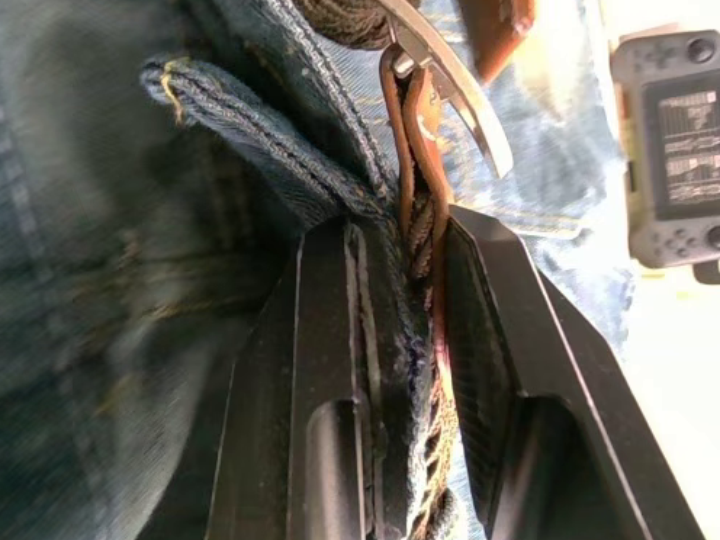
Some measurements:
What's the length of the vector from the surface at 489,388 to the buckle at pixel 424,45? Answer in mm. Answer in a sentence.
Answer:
A string stretched from the surface at 489,388 to the buckle at pixel 424,45 would measure 50 millimeters.
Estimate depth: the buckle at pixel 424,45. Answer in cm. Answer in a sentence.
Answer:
Measured from the camera, the buckle at pixel 424,45 is 8.3 centimeters away.
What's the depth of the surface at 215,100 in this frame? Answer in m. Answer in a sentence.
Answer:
The camera is separated from the surface at 215,100 by 0.085 meters.
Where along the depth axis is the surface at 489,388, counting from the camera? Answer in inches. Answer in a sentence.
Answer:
The distance between the lens and the surface at 489,388 is 2.7 inches.
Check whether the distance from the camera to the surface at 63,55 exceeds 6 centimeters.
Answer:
Yes.
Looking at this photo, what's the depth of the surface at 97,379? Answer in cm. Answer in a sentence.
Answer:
The camera sees the surface at 97,379 at a depth of 8.6 centimeters.
